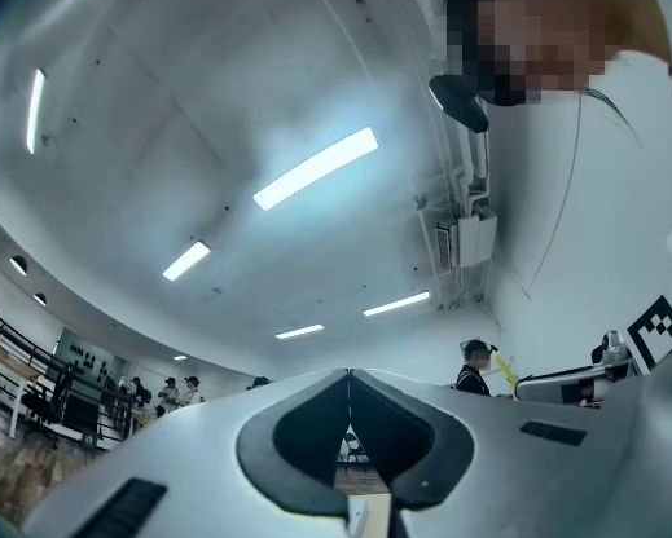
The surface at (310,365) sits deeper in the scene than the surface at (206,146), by 11 ft.
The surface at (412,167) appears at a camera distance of 7 ft.
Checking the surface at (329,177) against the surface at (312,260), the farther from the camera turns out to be the surface at (312,260).
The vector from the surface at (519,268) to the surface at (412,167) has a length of 7 ft.
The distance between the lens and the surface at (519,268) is 7 ft.
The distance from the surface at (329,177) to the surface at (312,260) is 5 ft.
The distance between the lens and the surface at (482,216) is 7 ft.
